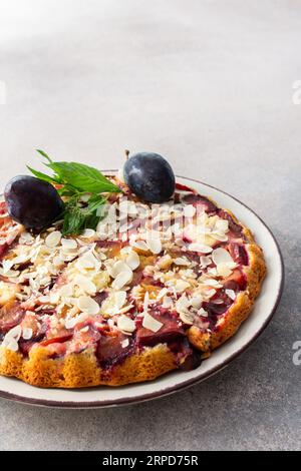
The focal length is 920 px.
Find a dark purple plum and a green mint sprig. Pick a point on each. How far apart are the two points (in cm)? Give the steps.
Dark purple plum: pixel (32, 201), depth ≈ 62.1 cm
Green mint sprig: pixel (77, 192), depth ≈ 65.5 cm
Offset across the image ≈ 2.9 cm
Depth offset = 65.5 - 62.1 = 3.4 cm
Total distance = √(offset across the image² + depth offset²) = √(2.9² + 3.4²) = 4.5 cm
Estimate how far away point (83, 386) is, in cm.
53.9
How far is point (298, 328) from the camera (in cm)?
61.7
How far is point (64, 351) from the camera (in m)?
0.55
